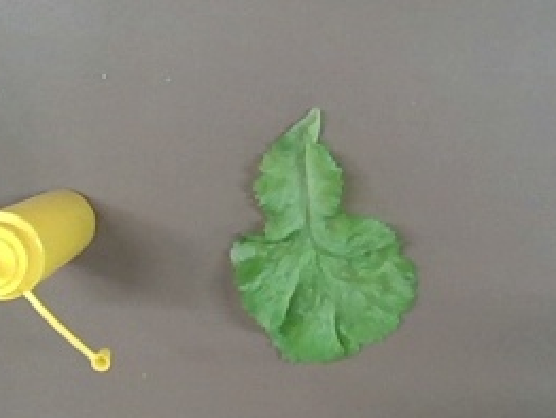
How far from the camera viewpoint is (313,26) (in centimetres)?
54.9

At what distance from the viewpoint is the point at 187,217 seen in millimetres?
566

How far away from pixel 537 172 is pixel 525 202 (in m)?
0.022

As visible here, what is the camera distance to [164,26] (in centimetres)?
54.8

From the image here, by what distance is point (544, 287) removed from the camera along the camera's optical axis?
57.5cm

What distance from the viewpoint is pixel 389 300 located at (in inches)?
22.31

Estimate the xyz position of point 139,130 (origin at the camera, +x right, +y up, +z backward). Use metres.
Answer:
(-0.095, 0.053, -0.557)

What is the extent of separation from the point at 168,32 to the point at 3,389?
279mm

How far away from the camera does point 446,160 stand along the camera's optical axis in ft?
1.844

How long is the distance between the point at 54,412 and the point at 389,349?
0.244 m

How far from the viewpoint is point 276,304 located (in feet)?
1.842

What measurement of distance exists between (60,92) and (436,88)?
0.830 ft

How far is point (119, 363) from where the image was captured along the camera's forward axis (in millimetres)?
580

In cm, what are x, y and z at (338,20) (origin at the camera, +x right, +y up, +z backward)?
(4.0, 12.5, -54.9)

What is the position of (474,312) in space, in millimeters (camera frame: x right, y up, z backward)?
(136, -73, -576)

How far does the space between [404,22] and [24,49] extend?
0.255m

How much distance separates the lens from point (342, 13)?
54.8cm

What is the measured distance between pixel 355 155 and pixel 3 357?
0.287 metres
